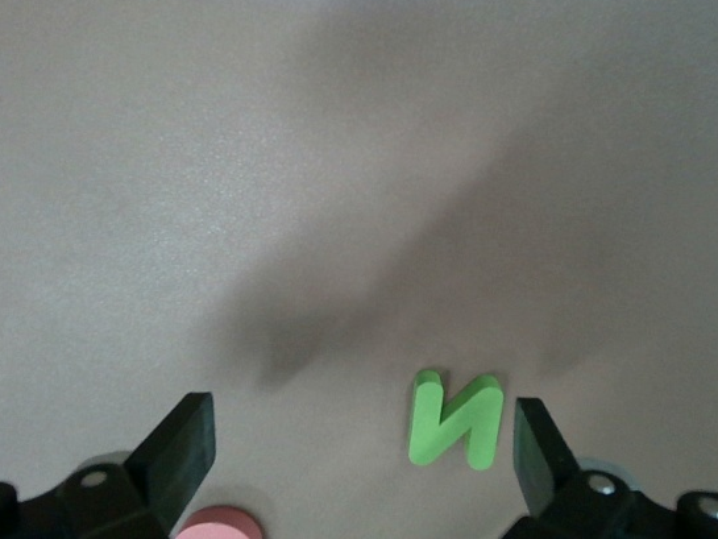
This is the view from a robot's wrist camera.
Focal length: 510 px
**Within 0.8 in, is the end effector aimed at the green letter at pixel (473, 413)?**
no

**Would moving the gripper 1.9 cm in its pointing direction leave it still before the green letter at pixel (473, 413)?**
no

